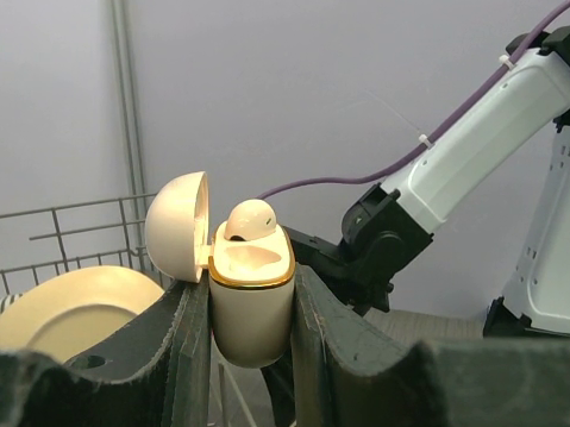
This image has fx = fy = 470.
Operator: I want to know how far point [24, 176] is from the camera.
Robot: Depth: 31 in.
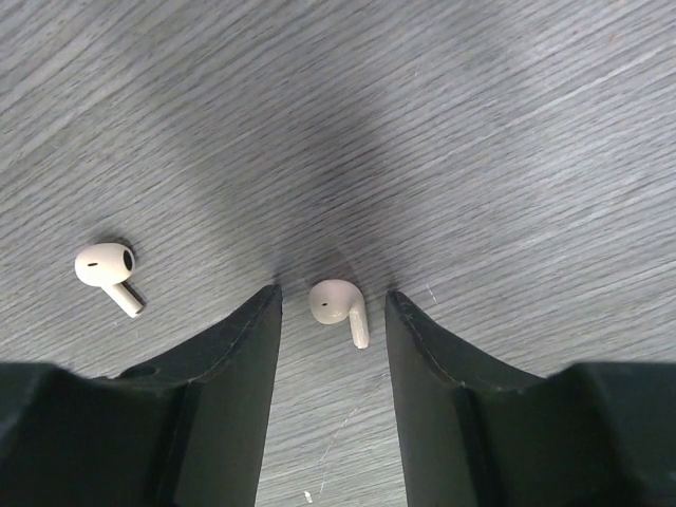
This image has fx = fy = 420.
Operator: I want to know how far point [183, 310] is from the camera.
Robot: Depth: 6 in.
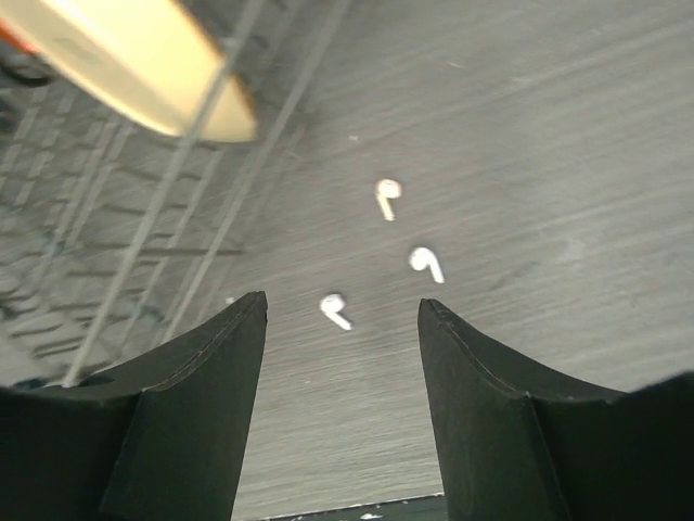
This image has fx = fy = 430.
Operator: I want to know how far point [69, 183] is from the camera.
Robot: Depth: 15 in.
